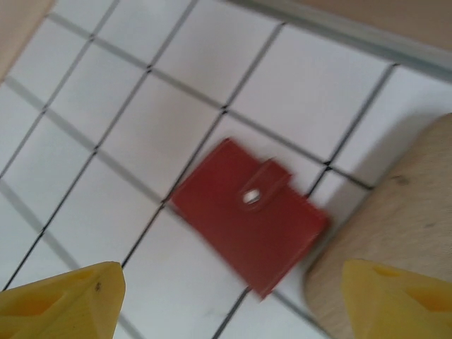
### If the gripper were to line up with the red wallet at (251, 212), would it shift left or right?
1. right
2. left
1

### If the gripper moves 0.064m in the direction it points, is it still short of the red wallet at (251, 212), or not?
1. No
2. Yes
2

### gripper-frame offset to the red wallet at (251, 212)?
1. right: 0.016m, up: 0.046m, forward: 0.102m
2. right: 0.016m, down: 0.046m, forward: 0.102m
2

